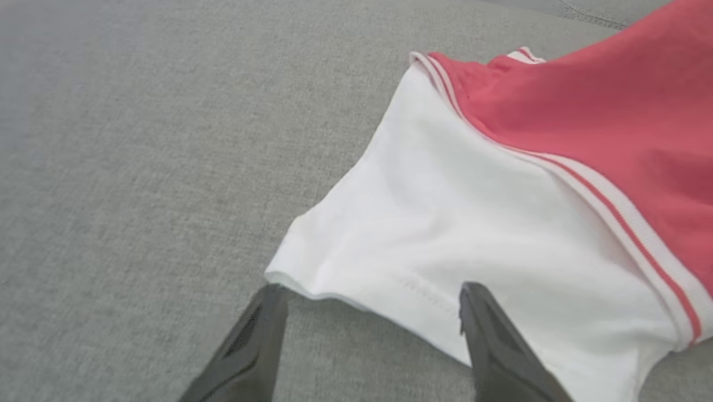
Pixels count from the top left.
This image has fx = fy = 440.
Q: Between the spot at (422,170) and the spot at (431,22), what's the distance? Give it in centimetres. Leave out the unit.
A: 17.8
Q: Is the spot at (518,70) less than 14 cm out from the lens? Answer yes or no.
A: no
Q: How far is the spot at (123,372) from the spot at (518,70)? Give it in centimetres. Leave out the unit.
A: 19.7
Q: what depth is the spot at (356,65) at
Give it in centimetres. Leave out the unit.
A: 24.7
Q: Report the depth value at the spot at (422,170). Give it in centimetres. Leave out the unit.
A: 16.9
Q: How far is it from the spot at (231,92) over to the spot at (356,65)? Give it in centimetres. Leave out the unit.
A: 7.0
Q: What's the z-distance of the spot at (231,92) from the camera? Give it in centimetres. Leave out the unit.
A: 21.8
